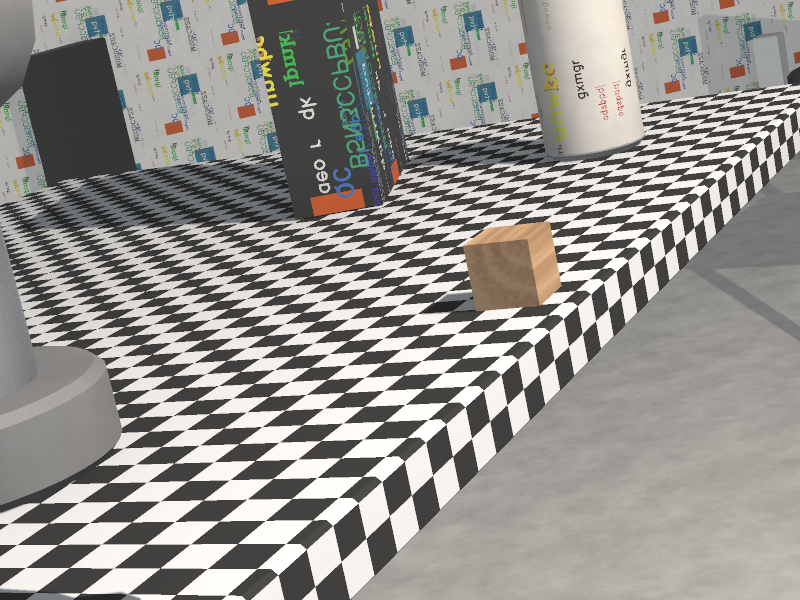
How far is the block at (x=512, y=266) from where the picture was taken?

74 cm

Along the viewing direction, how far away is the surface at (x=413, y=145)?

129 cm

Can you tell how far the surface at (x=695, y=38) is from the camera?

423 cm

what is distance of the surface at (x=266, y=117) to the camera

403 cm

